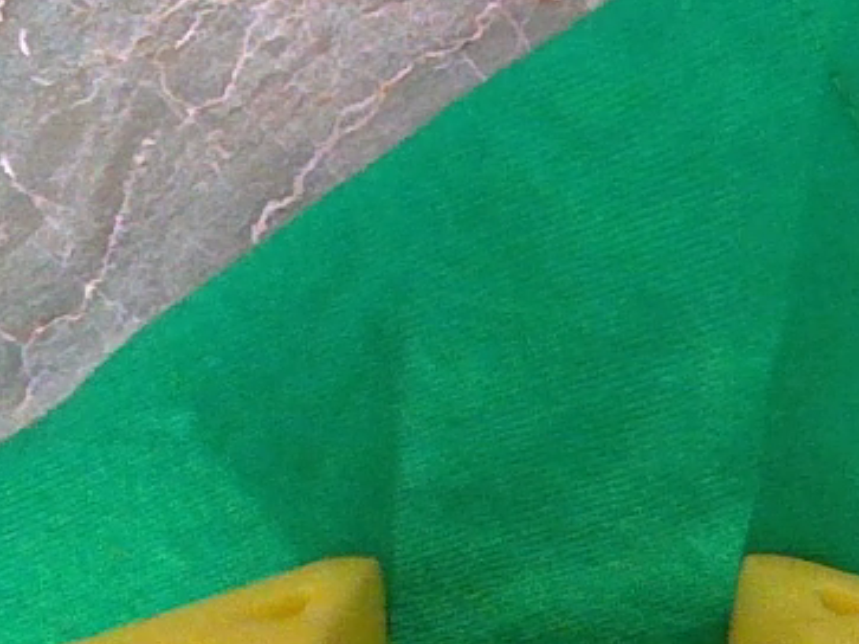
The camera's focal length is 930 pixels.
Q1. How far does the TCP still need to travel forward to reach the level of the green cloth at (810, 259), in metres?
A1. 0.011

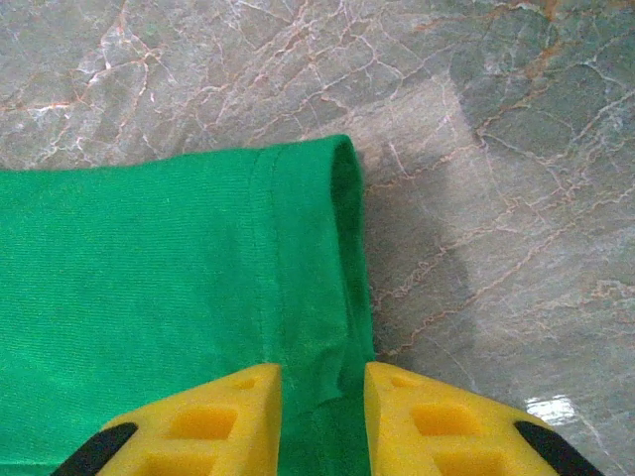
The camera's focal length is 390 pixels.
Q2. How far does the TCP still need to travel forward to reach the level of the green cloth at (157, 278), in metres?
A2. 0.023

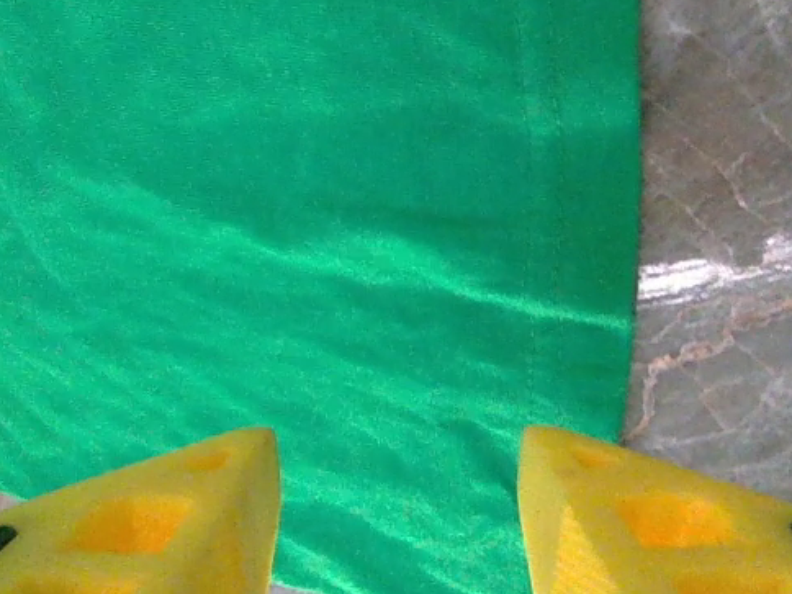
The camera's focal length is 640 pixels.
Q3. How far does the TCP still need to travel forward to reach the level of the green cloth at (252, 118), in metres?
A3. 0.068

